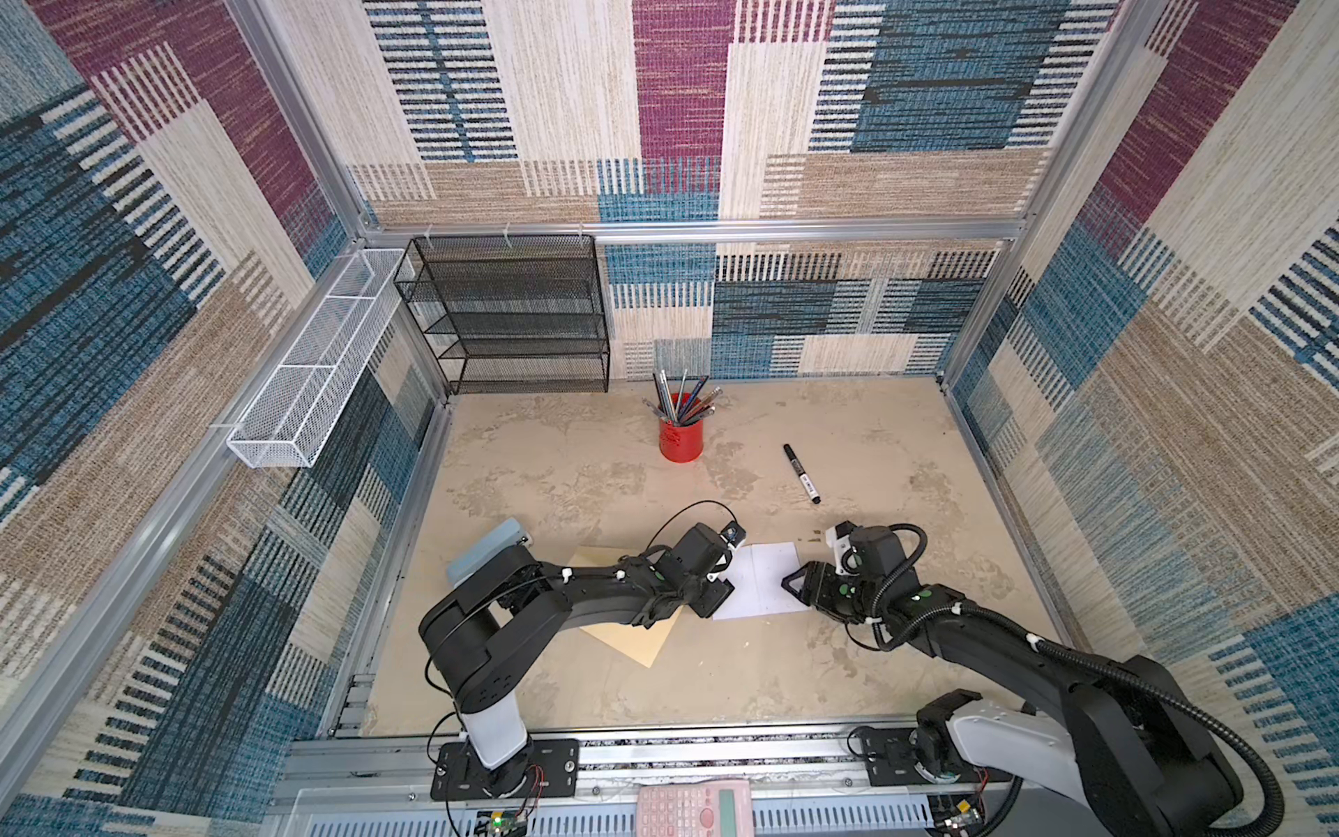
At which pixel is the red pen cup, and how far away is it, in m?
(680, 441), 1.036 m
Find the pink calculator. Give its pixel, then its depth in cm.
(689, 809), 70.7 cm
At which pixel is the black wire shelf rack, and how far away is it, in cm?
(497, 313), 110.5 cm
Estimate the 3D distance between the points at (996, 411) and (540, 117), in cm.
101.7
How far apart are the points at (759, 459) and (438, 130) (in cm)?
80.3
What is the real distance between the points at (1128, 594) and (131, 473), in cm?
127.3
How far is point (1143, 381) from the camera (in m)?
0.744
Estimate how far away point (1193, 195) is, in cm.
66.2
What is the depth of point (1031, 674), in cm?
49.9
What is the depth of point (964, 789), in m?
0.734
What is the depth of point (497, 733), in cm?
58.7
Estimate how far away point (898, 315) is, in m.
1.141
